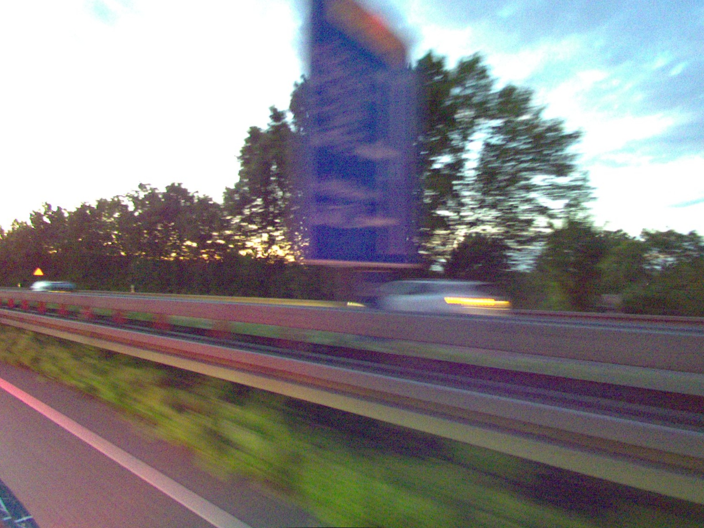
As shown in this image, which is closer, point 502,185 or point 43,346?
point 43,346

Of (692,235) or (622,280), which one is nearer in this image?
(692,235)

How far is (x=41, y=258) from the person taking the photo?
177 feet

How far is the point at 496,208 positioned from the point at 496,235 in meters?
1.77

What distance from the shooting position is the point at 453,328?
39.3 ft

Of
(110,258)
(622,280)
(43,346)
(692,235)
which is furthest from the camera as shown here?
(622,280)

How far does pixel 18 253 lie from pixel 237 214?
47.6 metres

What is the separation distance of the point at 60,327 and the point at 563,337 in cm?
1287

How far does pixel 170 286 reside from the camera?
35.0 m

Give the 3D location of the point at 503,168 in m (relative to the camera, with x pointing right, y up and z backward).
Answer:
(5.25, 3.23, -15.53)

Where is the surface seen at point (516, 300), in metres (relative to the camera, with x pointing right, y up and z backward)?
(4.08, -0.88, -11.09)

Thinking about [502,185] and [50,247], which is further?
[50,247]

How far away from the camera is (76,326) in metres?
6.73

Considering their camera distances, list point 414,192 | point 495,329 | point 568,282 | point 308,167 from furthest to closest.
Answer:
point 568,282 → point 495,329 → point 414,192 → point 308,167

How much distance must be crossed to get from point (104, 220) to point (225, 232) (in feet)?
78.4

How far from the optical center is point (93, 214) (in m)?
42.7

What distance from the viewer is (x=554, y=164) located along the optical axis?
1730 centimetres

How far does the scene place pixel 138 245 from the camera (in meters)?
35.0

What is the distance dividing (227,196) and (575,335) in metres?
20.8

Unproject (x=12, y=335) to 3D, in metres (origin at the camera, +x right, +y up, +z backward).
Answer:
(-6.27, -1.29, -7.90)

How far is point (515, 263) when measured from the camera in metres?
18.0

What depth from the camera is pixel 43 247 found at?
4786 centimetres

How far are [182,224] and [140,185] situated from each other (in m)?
7.87
